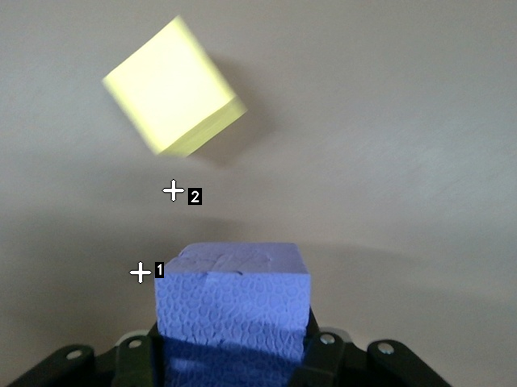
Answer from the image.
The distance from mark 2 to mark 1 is 0.078 m.
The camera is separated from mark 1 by 0.272 m.
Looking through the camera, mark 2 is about 0.266 m away.
